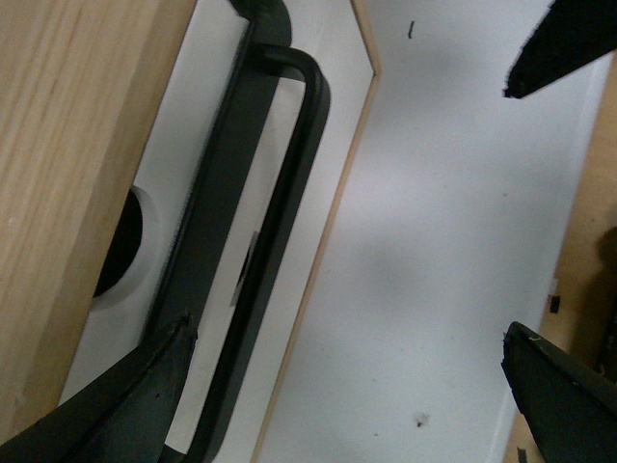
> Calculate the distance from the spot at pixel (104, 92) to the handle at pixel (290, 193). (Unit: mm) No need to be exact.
That's roughly 64 mm.
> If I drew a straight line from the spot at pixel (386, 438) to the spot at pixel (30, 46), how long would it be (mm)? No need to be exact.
It's about 279 mm.
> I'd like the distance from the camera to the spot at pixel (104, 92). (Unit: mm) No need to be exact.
It's roughly 106 mm from the lens.
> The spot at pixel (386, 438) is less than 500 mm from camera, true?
Yes
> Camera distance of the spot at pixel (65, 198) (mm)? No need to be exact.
104 mm from the camera.
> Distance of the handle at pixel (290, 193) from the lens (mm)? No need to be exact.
Close to 138 mm.
